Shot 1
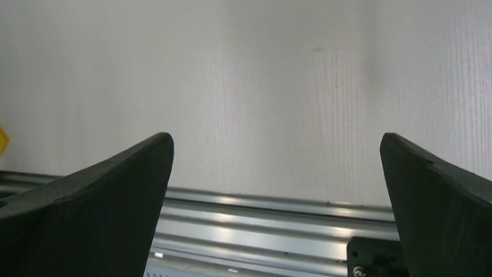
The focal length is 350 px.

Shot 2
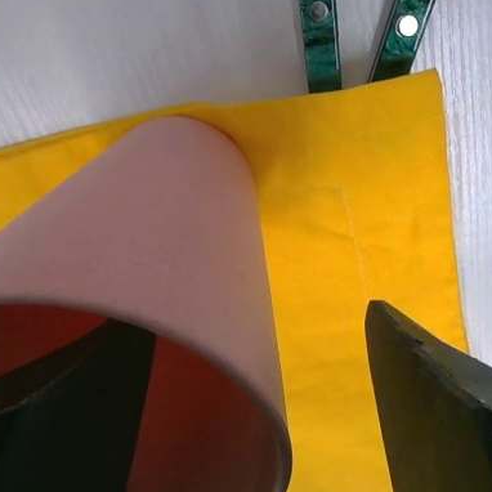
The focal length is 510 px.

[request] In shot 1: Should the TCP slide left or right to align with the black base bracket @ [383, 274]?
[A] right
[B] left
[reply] [A]
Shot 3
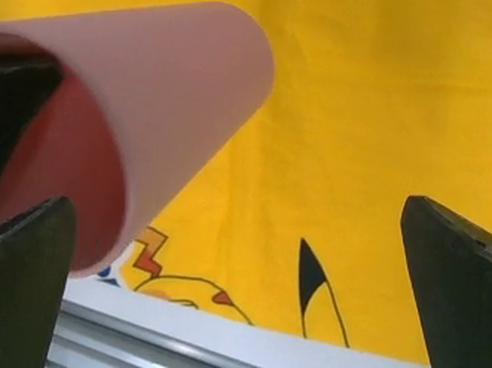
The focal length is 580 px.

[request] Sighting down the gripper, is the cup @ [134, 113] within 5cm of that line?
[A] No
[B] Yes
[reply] [B]
